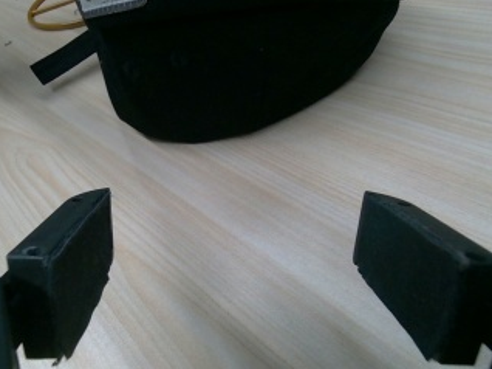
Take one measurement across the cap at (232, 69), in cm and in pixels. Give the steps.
True span ≈ 22.4 cm
Endpoints: (31, 69), (358, 69)
Span in the image = 358 − 31 = 327 px
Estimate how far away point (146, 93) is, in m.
0.171
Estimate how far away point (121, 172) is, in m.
0.188
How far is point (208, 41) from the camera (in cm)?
14.9
